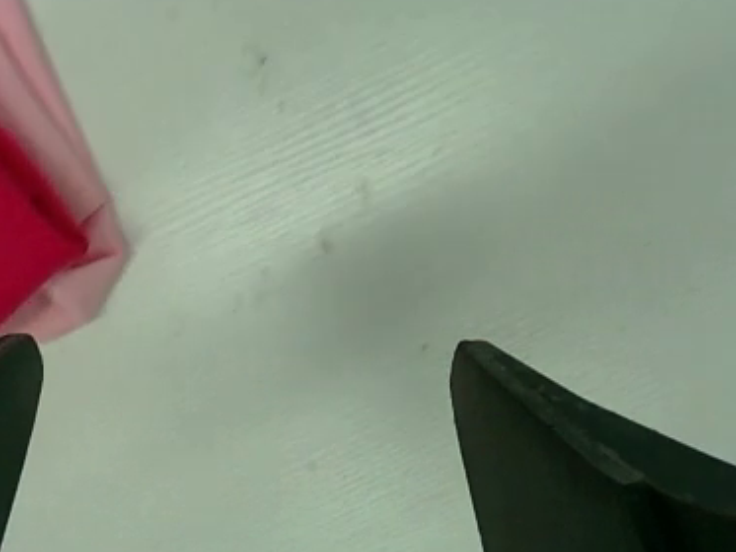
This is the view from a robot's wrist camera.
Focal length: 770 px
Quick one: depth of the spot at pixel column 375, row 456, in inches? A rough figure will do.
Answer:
around 14 inches
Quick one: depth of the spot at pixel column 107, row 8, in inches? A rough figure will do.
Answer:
around 13 inches
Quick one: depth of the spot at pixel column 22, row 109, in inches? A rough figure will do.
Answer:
around 13 inches
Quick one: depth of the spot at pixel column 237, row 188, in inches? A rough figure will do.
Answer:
around 13 inches
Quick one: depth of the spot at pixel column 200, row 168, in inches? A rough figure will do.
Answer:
around 13 inches
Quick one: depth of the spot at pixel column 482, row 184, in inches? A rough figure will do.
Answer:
around 13 inches
